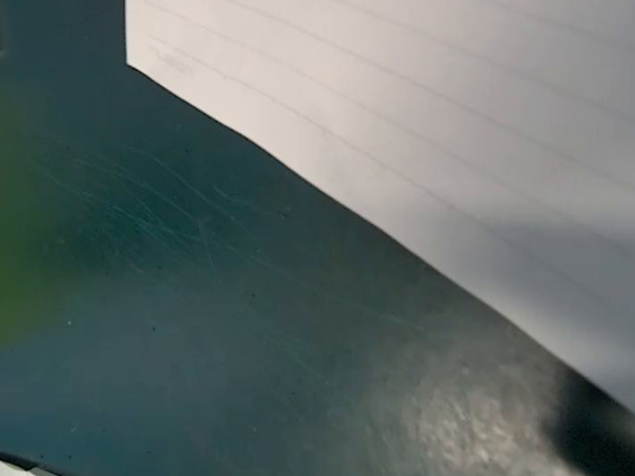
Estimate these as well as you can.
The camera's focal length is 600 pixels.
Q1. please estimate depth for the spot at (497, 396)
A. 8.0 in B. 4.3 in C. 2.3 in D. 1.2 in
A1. B.

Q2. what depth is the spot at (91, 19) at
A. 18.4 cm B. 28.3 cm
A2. A.

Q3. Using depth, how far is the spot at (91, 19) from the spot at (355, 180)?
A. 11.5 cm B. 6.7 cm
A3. A.

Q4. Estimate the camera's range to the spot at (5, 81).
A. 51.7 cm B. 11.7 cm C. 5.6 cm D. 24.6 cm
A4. D.

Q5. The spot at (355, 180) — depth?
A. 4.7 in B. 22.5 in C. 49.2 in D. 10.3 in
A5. A.

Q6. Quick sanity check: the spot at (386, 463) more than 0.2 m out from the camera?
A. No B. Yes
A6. A.

